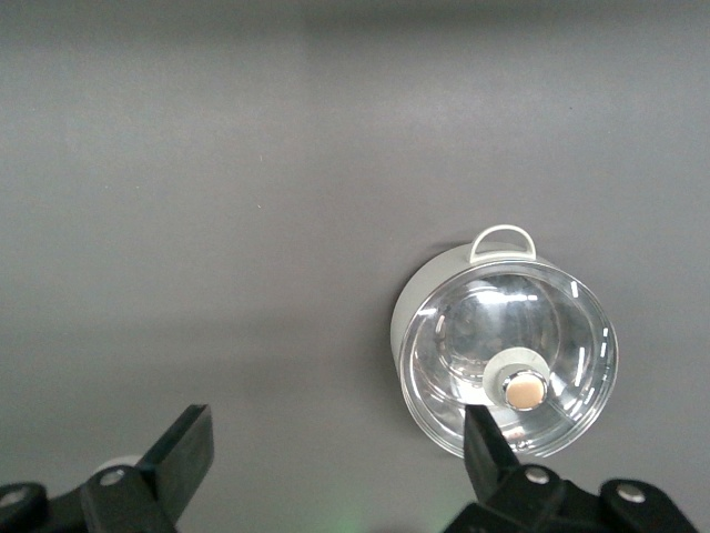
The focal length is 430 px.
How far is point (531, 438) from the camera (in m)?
0.489
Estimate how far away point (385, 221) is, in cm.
57.4
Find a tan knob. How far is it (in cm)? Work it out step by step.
Location: (526, 388)
Edge pixels: (505, 390), (546, 390)
Span in pixels = 546 − 505 = 41 px
Physical span ≈ 4.1 cm
Distance from the camera = focal length × physical span ÷ span in pixels = 430 × 4.1 ÷ 41 = 43.0 cm
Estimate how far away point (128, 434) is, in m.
0.643
